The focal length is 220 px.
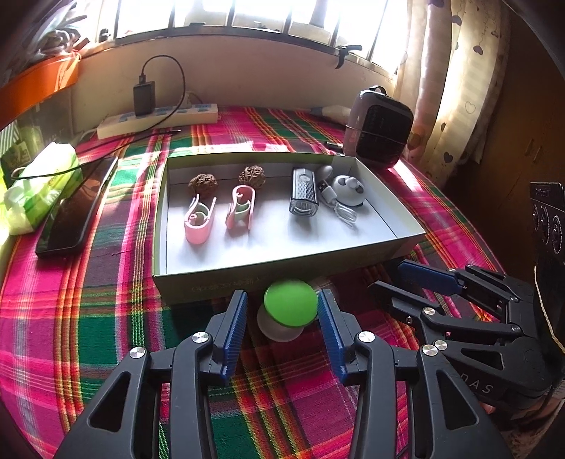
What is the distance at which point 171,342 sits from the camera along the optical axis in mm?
116

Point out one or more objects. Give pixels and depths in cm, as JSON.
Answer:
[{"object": "power strip", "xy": [158, 115], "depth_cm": 30.9}, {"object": "green-capped jar", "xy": [288, 311], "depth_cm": 11.8}]

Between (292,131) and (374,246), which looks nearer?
(374,246)

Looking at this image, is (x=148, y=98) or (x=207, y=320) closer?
(x=207, y=320)

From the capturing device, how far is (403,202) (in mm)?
293

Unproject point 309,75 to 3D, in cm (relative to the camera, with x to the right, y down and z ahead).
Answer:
(7.2, -43.6, 45.1)

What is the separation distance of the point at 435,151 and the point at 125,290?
3.410ft

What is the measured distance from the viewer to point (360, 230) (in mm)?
222

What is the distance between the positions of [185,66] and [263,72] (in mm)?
191

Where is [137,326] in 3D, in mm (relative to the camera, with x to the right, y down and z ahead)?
(-99, 59, 116)

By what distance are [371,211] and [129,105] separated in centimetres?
55.2

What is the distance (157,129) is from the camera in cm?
31.8

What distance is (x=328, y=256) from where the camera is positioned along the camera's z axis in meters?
0.146

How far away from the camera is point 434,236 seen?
258 millimetres

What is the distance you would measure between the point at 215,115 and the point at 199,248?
1.011 feet

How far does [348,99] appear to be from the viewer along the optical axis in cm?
53.0

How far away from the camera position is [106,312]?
0.373 feet

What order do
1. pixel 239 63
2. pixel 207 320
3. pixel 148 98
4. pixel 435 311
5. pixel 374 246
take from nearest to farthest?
pixel 435 311
pixel 207 320
pixel 374 246
pixel 148 98
pixel 239 63
